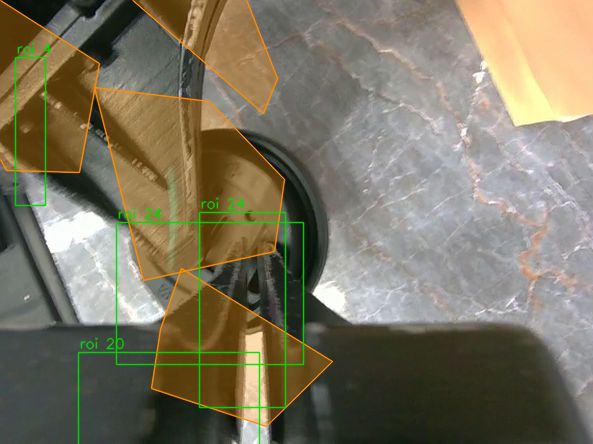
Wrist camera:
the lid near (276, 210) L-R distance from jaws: Right: 0.3 in.
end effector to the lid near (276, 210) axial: 0.5 in.
